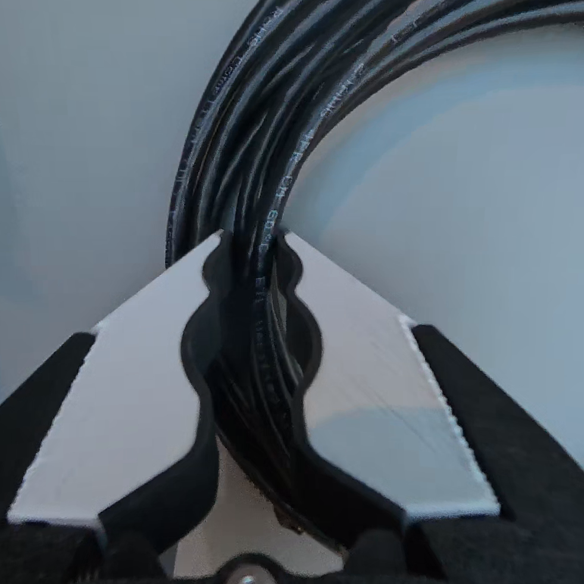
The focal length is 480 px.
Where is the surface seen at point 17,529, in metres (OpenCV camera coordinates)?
(-0.035, 0.030, 0.059)

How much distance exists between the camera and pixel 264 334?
143 millimetres

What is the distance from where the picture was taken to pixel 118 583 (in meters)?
0.051

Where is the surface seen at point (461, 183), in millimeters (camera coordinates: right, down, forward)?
(46, -30, 137)

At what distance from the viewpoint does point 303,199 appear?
0.148 meters

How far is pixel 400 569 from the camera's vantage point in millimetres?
59

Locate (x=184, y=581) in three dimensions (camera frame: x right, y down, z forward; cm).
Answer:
(-1.2, 3.2, 5.2)

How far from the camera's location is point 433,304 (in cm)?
14.6

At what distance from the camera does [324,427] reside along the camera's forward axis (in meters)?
0.077

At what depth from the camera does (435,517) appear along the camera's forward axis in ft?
0.215

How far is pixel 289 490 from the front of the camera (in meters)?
0.155

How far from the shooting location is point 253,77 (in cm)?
13.0
